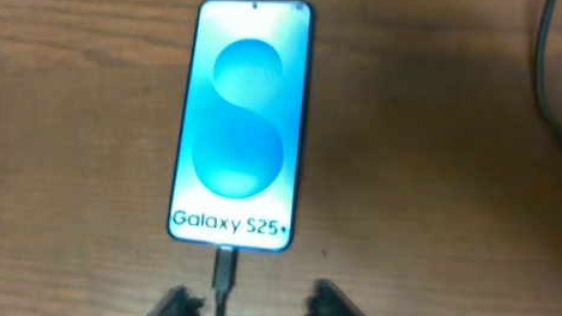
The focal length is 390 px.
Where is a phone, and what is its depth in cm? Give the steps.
Position in the image: (237, 160)
Edges: (228, 246), (258, 0)
Span in pixels = sqrt((258 - 228)^2 + (246 - 0)^2) = 248 px
Real span ≈ 15.8 cm
Distance from the camera = focal length * real span / span in pixels = 390 * 15.8 / 248 = 24.8 cm
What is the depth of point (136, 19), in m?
0.267
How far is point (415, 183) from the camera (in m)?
0.224
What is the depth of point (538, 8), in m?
0.234
